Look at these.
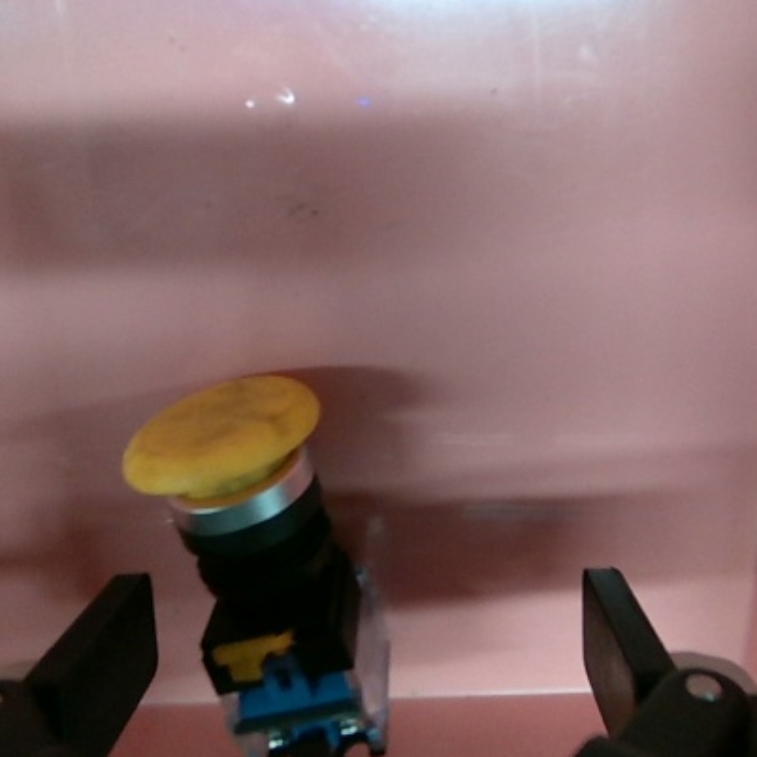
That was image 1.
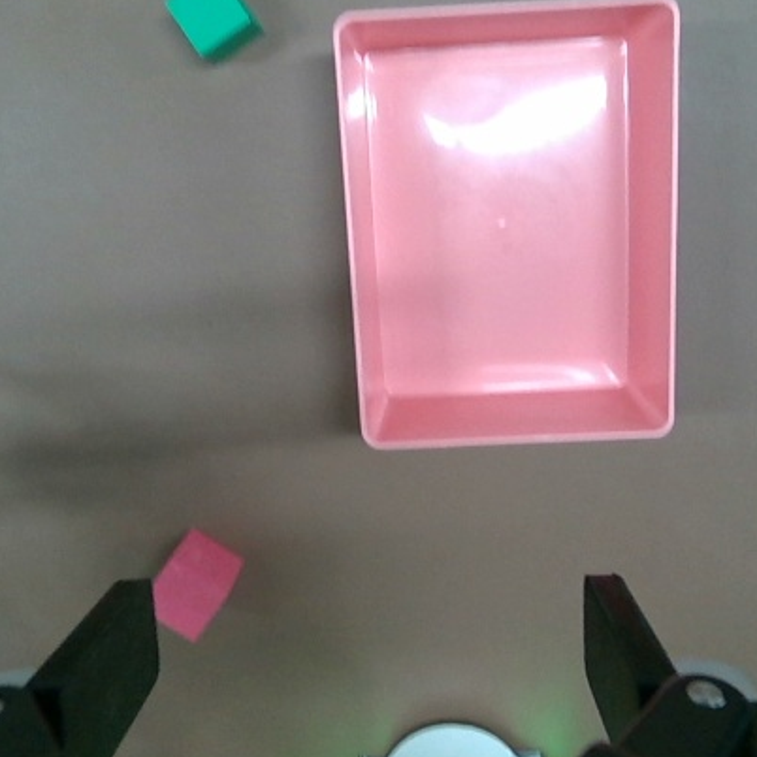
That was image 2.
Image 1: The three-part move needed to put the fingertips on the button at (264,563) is 2 cm to the left, 1 cm up and 2 cm back.
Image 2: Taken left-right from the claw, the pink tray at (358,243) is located 3 cm to the left.
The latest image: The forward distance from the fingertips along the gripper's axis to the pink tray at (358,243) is 42 cm.
